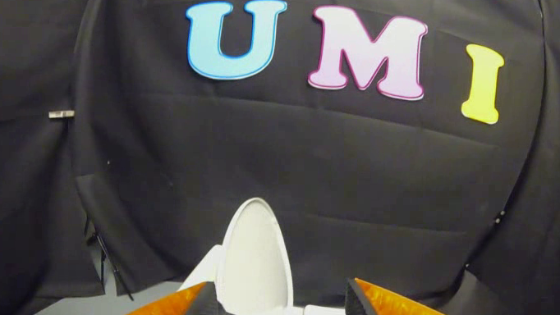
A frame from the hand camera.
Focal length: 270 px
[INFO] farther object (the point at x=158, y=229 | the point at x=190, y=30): The point at x=158, y=229
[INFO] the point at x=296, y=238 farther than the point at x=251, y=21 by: 210 mm
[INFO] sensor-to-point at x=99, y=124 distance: 969 mm
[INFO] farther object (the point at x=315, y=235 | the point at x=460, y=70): The point at x=315, y=235
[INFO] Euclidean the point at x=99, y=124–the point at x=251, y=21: 809 mm
